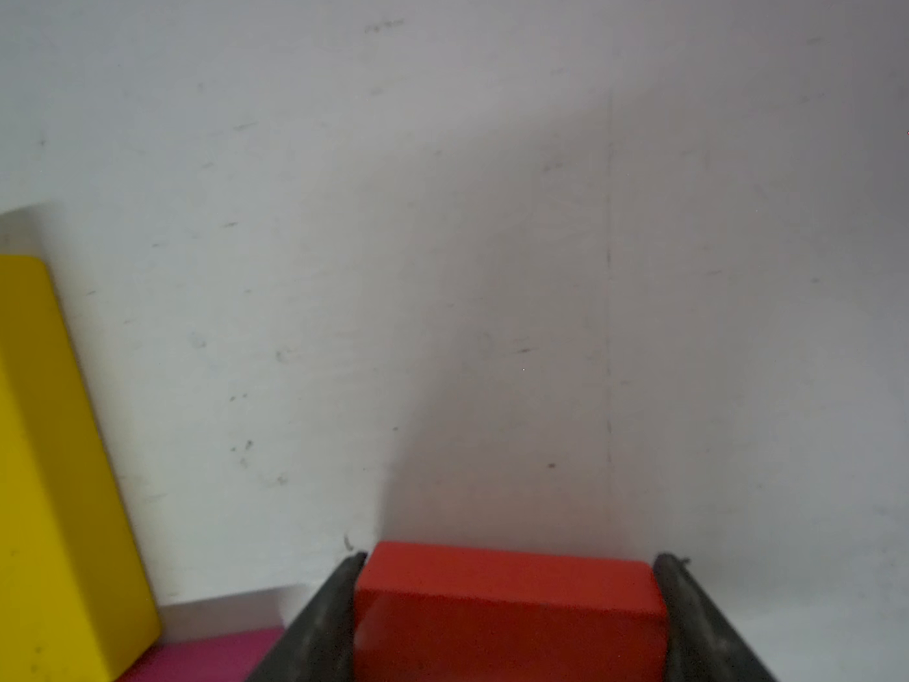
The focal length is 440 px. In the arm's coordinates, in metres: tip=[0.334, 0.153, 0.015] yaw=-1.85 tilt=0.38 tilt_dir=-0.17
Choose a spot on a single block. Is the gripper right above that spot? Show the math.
Single block: at (509, 616)
Where the gripper would land: (521, 583)
Offset right in the picture ≈ -0.002 m
Offset up in the picture ≈ 0.004 m
Picture right, in the arm's axes = (cos(yaw), sin(yaw)) = (cos(-1.85), sin(-1.85)) = (-0.276, -0.961)
Picture up, in the arm's axes = (-sin(yaw), cos(yaw)) = (0.961, -0.276)
Move = offset right * picture right + offset up * picture up = -0.002 * (-0.276, -0.961) + 0.004 * (0.961, -0.276) = (0.004, 0.001) m
Goal = tip + move = (0.334, 0.153) + (0.004, 0.001) = (0.338, 0.154) m
Distance to move = sqrt(0.004^2 + 0.001^2) = 0.004 m
Lined up (within 0.02 m)? 0.004 < 0.02, so yes
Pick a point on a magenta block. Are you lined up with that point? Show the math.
Magenta block: at (178, 675)
Where the gripper would land: (521, 583)
Offset right in the picture ≈ -0.077 m
Offset up in the picture ≈ -0.022 m
Picture right, in the arm's axes = (cos(yaw), sin(yaw)) = (cos(-1.85), sin(-1.85)) = (-0.276, -0.961)
Picture up, in the arm's axes = (-sin(yaw), cos(yaw)) = (0.961, -0.276)
Move = offset right * picture right + offset up * picture up = -0.077 * (-0.276, -0.961) + (-0.022) * (0.961, -0.276) = (0.000, 0.080) m
Goal = tip + move = (0.334, 0.153) + (0.000, 0.080) = (0.334, 0.233) m
Distance to move = sqrt(0.000^2 + 0.080^2) = 0.080 m
Lined up (within 0.02 m)? 0.080 >= 0.02, so no
